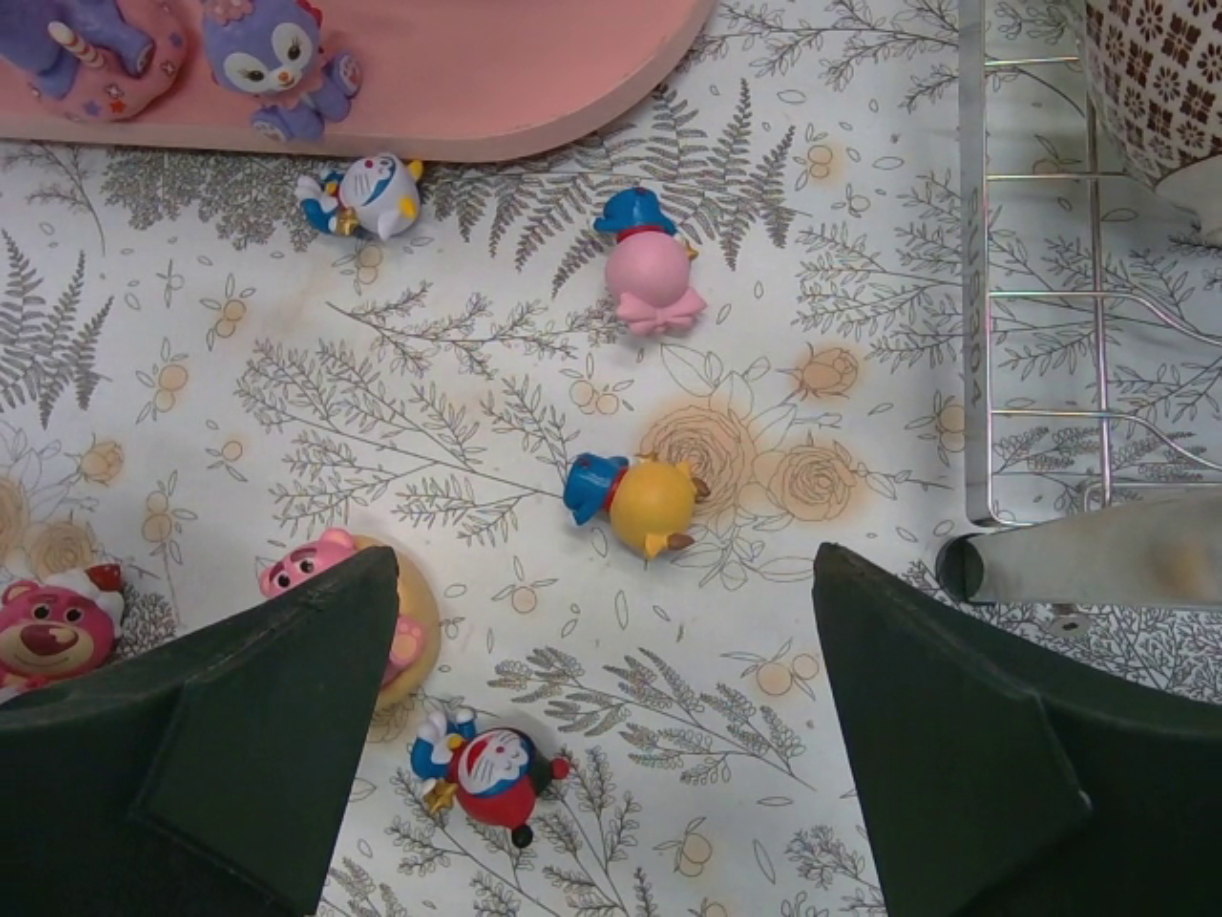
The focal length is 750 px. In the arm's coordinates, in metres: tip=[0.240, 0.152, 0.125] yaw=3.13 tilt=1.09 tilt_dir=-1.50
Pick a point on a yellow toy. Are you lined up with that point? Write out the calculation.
Yellow toy: at (652, 497)
Spot straight below the gripper: (660, 589)
Gap right in the picture ≈ 0.000 m
Gap up in the picture ≈ 0.027 m
Picture right, in the arm's axes = (cos(yaw), sin(yaw)) = (cos(3.13), sin(3.13)) = (-1.000, 0.012)
Picture up, in the arm's axes = (-sin(yaw), cos(yaw)) = (-0.012, -1.000)
Move = gap right × picture right + gap up × picture up = 0.000 × (-1.000, 0.012) + 0.027 × (-0.012, -1.000) = (0.000, -0.027) m
Goal = tip + move = (0.240, 0.152) + (0.000, -0.027) = (0.240, 0.125) m
Length of the move = √(0.000² + (-0.027)²) = 0.027 m
Lined up (within 0.02 m)? 0.027 ≥ 0.02, so no
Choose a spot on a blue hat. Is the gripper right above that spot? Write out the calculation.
Blue hat: at (634, 209)
Spot straight below the gripper: (660, 589)
Gap right in the picture ≈ -0.006 m
Gap up in the picture ≈ 0.130 m
Picture right, in the arm's axes = (cos(yaw), sin(yaw)) = (cos(3.13), sin(3.13)) = (-1.000, 0.012)
Picture up, in the arm's axes = (-sin(yaw), cos(yaw)) = (-0.012, -1.000)
Move = gap right × picture right + gap up × picture up = -0.006 × (-1.000, 0.012) + 0.130 × (-0.012, -1.000) = (0.004, -0.130) m
Goal = tip + move = (0.240, 0.152) + (0.004, -0.130) = (0.244, 0.022) m
Length of the move = √(0.004² + (-0.130)²) = 0.130 m
Lined up (within 0.02 m)? 0.130 ≥ 0.02, so no
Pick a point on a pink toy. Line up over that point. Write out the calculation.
Pink toy: at (652, 262)
Spot straight below the gripper: (660, 589)
Gap right in the picture ≈ 0.001 m
Gap up in the picture ≈ 0.107 m
Picture right, in the arm's axes = (cos(yaw), sin(yaw)) = (cos(3.13), sin(3.13)) = (-1.000, 0.012)
Picture up, in the arm's axes = (-sin(yaw), cos(yaw)) = (-0.012, -1.000)
Move = gap right × picture right + gap up × picture up = 0.001 × (-1.000, 0.012) + 0.107 × (-0.012, -1.000) = (-0.002, -0.107) m
Goal = tip + move = (0.240, 0.152) + (-0.002, -0.107) = (0.238, 0.045) m
Length of the move = √((-0.002)² + (-0.107)²) = 0.107 m
Lined up to begin with (within 0.02 m)? 0.107 ≥ 0.02, so no
